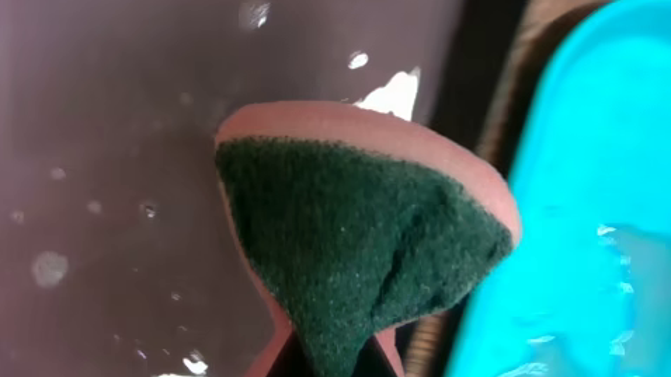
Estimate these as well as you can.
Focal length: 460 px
* **depth reading for the wet dark tray located at (90, 146):** 0.163 metres
* **point (82, 88) camera distance:** 0.159 metres
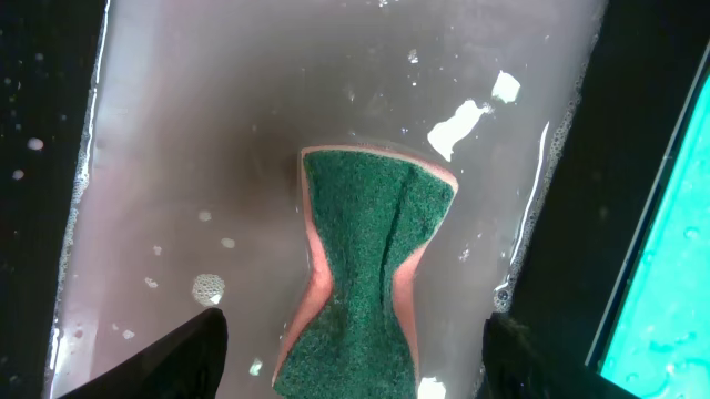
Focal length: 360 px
* **depth reading for point (604, 171):** 0.114 metres
* **point (205, 251) camera distance:** 0.140 metres
